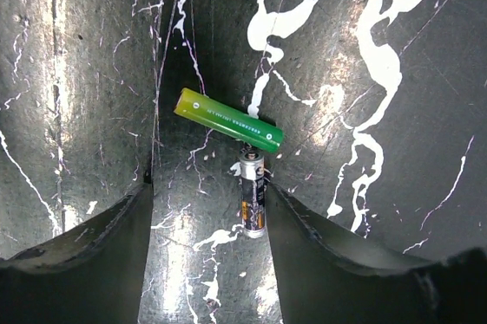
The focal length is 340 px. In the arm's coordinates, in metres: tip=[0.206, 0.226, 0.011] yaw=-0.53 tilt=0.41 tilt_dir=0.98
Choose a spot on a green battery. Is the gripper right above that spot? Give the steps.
Green battery: at (194, 106)
Where the gripper would land: (210, 188)
Error right in the picture: about -0.006 m
Error up in the picture: about 0.043 m
Picture right, in the arm's axes = (cos(yaw), sin(yaw)) = (cos(-0.53), sin(-0.53)) = (0.863, -0.506)
Picture up, in the arm's axes = (-sin(yaw), cos(yaw)) = (0.506, 0.863)
Move = error right * picture right + error up * picture up = -0.006 * (0.863, -0.506) + 0.043 * (0.506, 0.863) = (0.017, 0.040) m
Goal = tip + move = (0.206, 0.226) + (0.017, 0.040) = (0.223, 0.266) m
Length of the move = sqrt(0.017^2 + 0.040^2) = 0.043 m
Lined up (within 0.02 m)? 0.043 >= 0.02, so no
